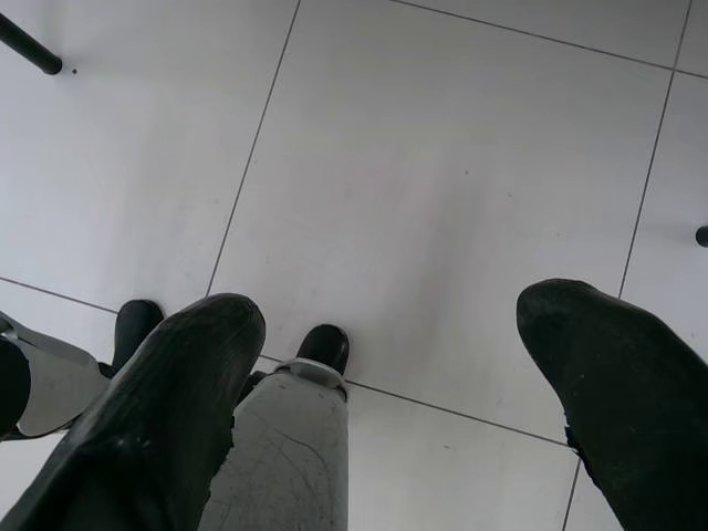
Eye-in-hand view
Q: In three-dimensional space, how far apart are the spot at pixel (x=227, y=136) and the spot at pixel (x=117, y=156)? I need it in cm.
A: 17.0cm
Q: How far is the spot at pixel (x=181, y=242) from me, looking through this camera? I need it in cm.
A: 65.7cm
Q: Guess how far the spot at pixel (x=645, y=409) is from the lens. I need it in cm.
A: 6.5cm
